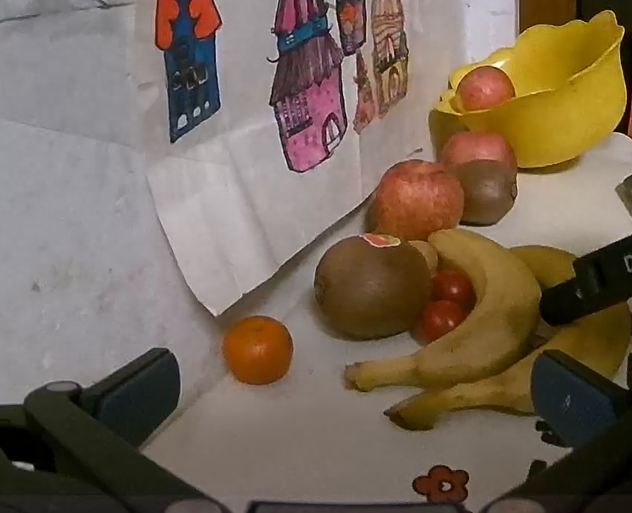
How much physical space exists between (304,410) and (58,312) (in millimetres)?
116

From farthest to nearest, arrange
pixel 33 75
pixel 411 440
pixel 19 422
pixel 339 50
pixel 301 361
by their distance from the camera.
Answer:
pixel 339 50 → pixel 301 361 → pixel 411 440 → pixel 33 75 → pixel 19 422

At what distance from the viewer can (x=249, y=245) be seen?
25.6 cm

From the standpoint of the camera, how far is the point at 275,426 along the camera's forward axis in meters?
0.232

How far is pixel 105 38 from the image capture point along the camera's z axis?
0.577 ft

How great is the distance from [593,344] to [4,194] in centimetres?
24.7

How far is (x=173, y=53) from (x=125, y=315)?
4.20 inches

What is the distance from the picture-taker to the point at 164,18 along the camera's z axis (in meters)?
0.200

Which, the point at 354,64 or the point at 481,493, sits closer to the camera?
the point at 481,493

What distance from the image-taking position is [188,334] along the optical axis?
0.792ft

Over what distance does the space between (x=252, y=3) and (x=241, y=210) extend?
101mm

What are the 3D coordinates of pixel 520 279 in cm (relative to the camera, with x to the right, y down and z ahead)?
(10.9, 1.3, 28.1)

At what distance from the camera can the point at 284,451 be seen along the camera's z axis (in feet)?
0.718

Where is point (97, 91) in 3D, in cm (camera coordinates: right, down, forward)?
(-7.9, -5.7, 17.9)

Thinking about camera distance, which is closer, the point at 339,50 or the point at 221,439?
the point at 221,439

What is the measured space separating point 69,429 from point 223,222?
0.166 m

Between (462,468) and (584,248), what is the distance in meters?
0.233

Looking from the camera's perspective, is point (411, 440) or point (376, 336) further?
point (376, 336)

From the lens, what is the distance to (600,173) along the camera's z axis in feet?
1.674

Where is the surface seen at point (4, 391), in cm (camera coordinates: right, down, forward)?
(-10.4, 4.6, 16.0)

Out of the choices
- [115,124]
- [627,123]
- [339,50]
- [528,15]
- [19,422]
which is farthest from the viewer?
[627,123]

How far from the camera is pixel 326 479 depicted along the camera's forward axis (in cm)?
20.4

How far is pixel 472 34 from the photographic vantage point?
26.03 inches
